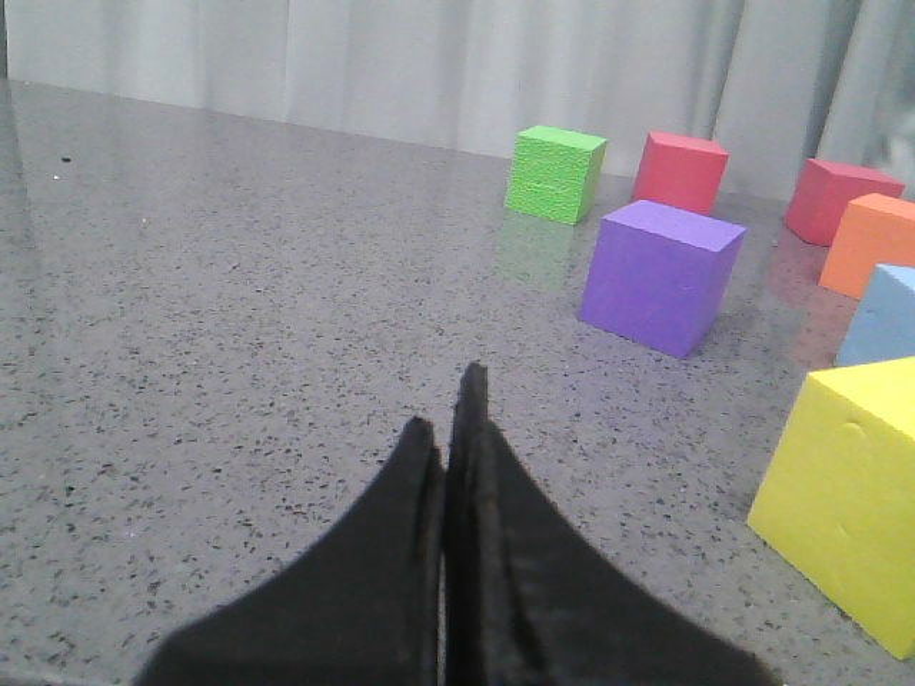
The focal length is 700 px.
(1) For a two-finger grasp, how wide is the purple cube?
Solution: 72 mm
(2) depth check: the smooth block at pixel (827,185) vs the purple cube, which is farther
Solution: the smooth block
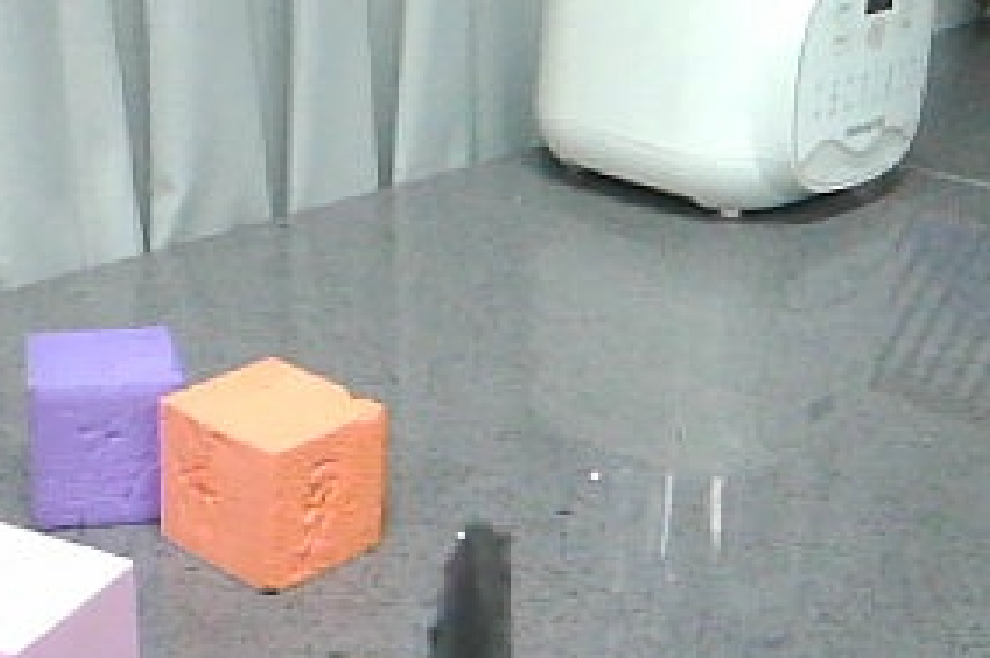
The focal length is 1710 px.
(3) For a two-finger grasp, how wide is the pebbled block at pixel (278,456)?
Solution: 81 mm
